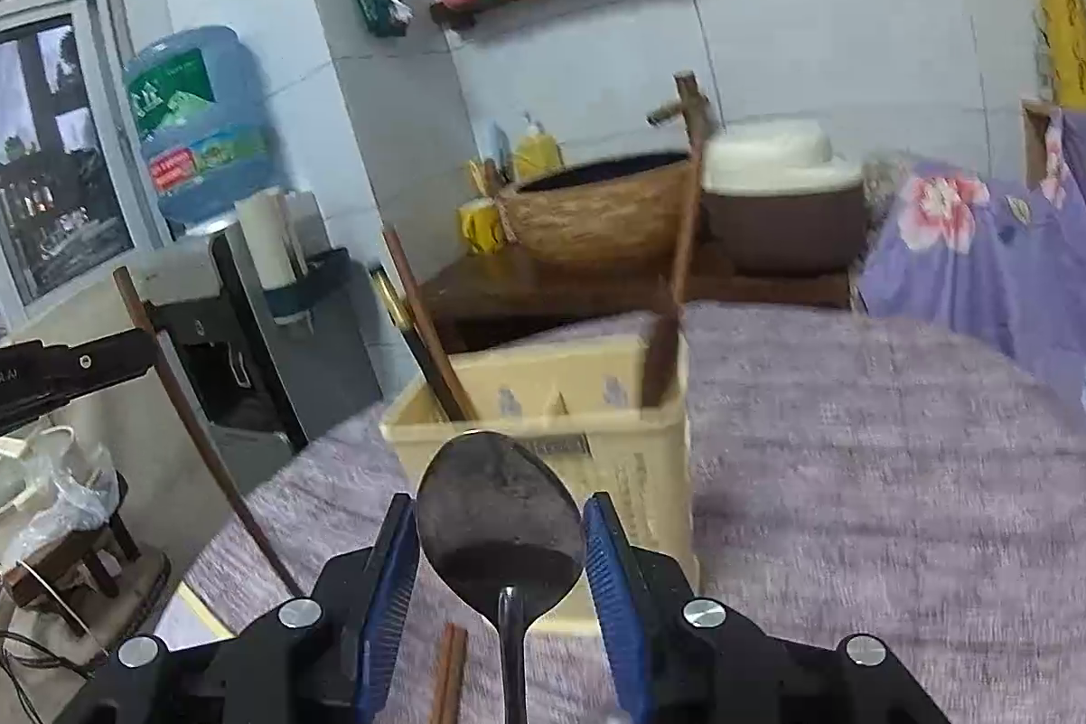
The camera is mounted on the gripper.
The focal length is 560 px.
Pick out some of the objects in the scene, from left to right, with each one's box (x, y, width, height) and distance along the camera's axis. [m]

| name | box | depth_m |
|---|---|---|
| blue water bottle | [124, 26, 159, 204] | 0.832 |
| yellow box | [380, 336, 321, 299] | 0.297 |
| yellow mug | [458, 198, 49, 56] | 1.182 |
| woven brown basket | [497, 152, 192, 116] | 0.787 |

